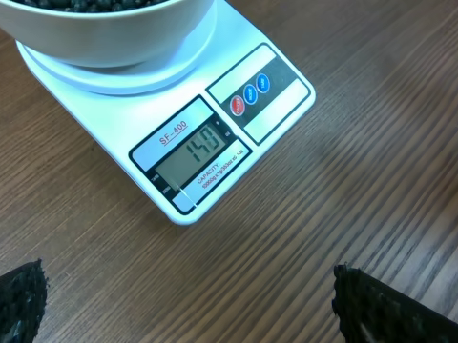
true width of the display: 2.0 cm.
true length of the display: 4.9 cm.
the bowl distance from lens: 14.7 cm.
